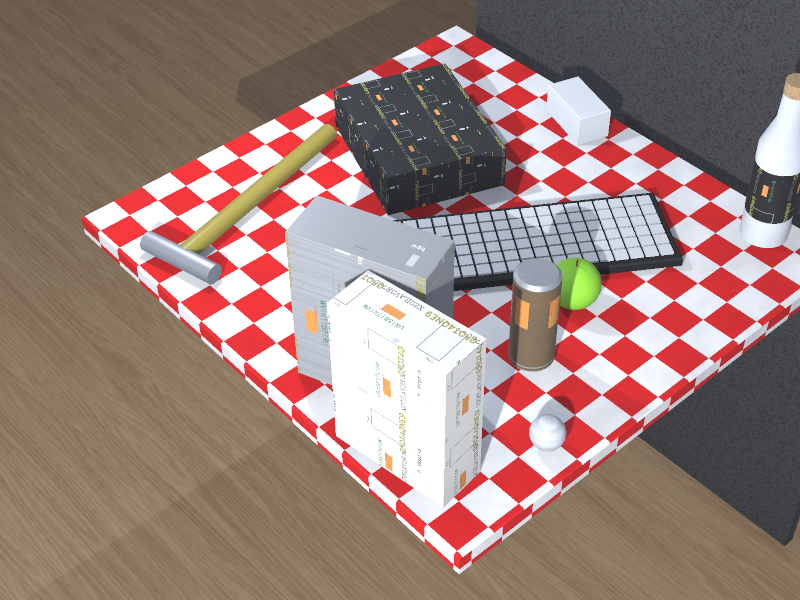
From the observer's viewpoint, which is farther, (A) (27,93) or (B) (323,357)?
(A) (27,93)

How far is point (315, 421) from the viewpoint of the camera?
1485 mm

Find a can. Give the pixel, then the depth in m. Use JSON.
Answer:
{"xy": [534, 314], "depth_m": 1.466}

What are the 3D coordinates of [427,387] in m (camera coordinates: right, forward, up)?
(0.026, 1.289, -0.084)

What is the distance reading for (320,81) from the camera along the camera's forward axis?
306.2 centimetres

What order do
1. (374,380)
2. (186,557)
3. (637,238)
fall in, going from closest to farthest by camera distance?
1. (374,380)
2. (637,238)
3. (186,557)

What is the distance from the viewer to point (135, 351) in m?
2.461

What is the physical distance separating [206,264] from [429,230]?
0.920 feet

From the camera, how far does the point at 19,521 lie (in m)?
2.190

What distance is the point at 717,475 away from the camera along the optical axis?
7.164 feet

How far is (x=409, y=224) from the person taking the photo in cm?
169.4

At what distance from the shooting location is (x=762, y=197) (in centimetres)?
163.2

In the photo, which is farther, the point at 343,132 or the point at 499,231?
the point at 343,132

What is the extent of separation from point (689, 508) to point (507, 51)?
2.606 feet

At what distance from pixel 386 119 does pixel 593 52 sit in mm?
349

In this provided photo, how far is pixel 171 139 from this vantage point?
114.71 inches

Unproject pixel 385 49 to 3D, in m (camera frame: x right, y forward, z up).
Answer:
(-0.034, 3.151, 0.587)

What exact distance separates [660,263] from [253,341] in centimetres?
50.5
